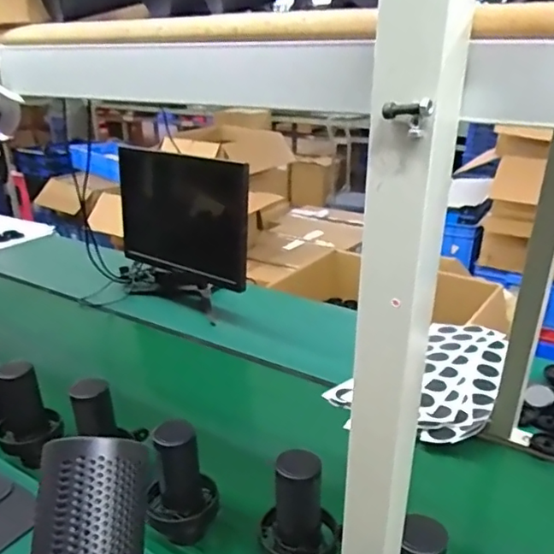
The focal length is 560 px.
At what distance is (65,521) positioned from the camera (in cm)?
25.2

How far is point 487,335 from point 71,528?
1.104m

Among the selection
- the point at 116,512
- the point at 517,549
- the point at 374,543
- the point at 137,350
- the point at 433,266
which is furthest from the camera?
the point at 137,350

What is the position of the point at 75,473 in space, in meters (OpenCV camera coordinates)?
(-0.098, 0.096, 0.262)

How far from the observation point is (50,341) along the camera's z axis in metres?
1.448

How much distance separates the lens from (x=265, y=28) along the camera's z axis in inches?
15.01

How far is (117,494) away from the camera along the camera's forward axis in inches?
10.41

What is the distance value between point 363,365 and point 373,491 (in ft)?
0.336

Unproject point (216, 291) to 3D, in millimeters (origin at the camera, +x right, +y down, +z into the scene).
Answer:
(-158, 49, 1482)

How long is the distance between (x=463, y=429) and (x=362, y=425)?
0.600 metres

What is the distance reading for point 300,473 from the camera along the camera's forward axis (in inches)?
23.79

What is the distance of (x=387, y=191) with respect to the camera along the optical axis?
0.323 m

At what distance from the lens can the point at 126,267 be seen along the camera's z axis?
1.579 metres

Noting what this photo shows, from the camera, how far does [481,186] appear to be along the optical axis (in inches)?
86.54

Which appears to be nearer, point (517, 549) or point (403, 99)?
point (403, 99)

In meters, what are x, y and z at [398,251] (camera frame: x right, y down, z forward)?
(0.071, -0.012, 0.328)

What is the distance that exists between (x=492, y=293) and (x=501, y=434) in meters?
0.722

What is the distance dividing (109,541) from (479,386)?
940 millimetres

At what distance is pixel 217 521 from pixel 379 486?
0.443 meters

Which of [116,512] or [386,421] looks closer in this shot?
[116,512]

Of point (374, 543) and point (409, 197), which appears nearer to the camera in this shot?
point (409, 197)

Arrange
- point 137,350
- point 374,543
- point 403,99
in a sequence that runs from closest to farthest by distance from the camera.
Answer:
point 403,99 → point 374,543 → point 137,350

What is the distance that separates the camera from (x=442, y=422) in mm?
927
